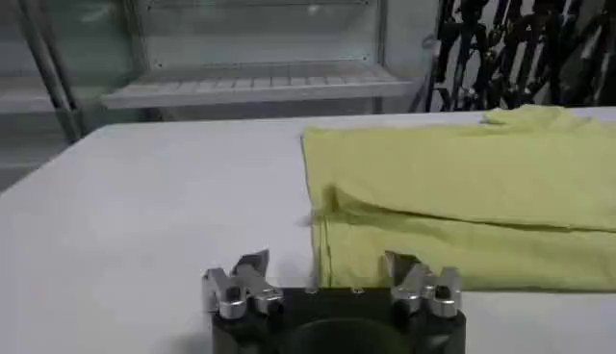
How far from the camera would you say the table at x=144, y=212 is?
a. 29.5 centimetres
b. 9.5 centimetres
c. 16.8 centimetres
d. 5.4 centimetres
a
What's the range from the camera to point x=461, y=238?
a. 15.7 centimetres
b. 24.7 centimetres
b
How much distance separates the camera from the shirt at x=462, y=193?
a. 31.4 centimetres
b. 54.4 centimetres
a
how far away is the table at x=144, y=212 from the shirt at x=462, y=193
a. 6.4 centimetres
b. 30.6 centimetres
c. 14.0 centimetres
b
